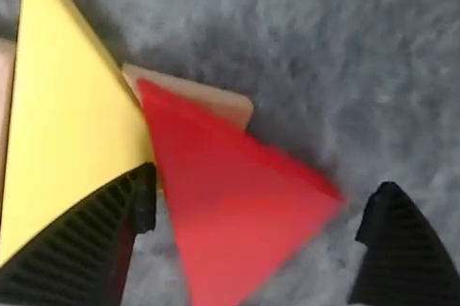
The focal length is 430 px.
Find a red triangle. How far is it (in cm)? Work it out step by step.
Pixel: (227, 203)
Endpoints: (168, 207), (316, 171)
Span in the image = √((316 - 168)² + (207 - 171)²) = 152 px
Physical span ≈ 4.4 cm
Distance = focal length × physical span / span in the image = 430 × 4.4 / 152 = 12.4 cm
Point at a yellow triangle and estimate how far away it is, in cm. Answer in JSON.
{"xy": [64, 128], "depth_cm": 11.7}
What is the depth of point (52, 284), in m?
0.083
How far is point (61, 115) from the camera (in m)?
0.115
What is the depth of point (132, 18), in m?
0.110
